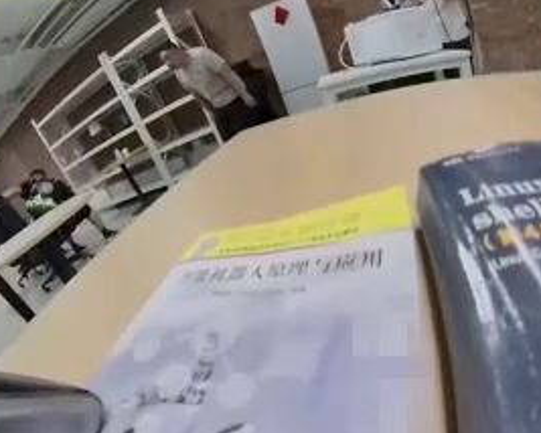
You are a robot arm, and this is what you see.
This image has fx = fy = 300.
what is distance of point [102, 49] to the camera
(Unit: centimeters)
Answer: ~398.0 cm
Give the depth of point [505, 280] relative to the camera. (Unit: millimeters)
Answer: ~97 mm
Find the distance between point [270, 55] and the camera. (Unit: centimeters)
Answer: ~298.2 cm
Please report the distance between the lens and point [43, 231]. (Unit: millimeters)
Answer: ~1134 mm
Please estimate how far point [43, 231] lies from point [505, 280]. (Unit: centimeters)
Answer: ~148.7 cm
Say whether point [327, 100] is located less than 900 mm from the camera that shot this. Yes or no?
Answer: no
